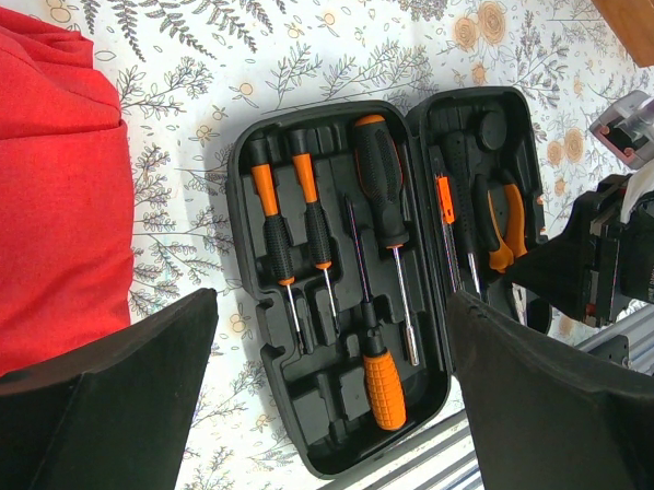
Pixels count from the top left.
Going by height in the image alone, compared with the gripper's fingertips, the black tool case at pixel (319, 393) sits lower.
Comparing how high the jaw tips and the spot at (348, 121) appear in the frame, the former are lower.
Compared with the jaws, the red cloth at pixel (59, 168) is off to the left.
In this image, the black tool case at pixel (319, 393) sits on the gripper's left.
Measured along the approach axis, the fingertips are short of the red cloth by 0.074 m.
